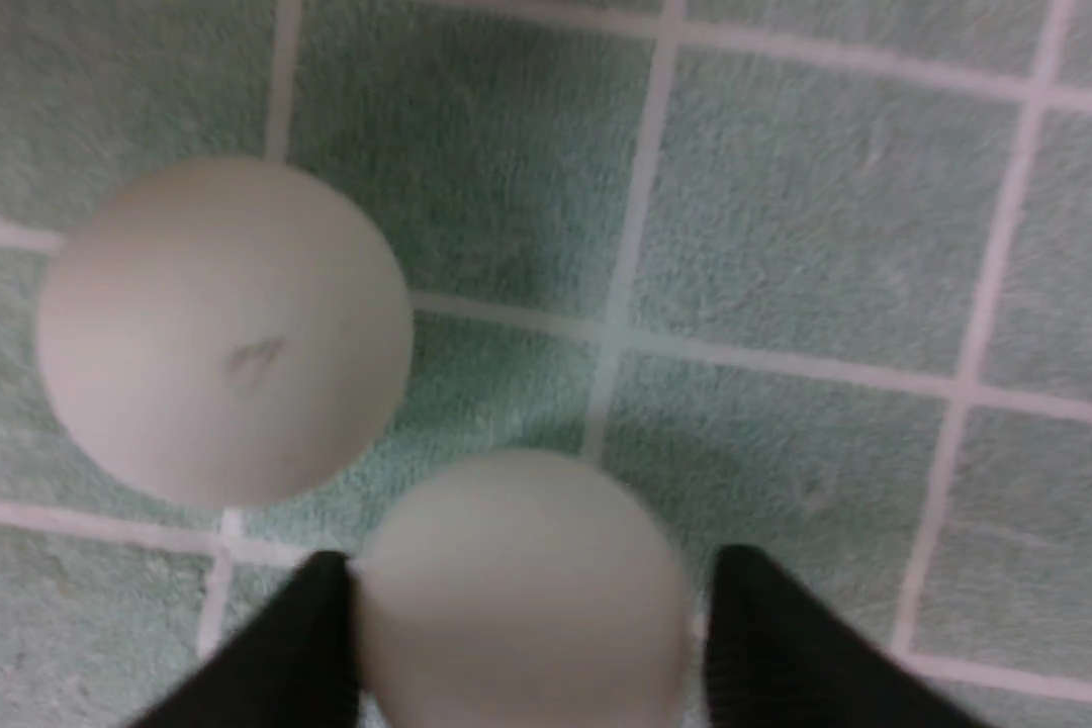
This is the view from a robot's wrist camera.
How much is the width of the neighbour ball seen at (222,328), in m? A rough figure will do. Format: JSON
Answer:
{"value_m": 0.04}
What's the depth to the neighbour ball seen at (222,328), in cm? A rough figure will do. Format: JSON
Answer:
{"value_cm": 9}
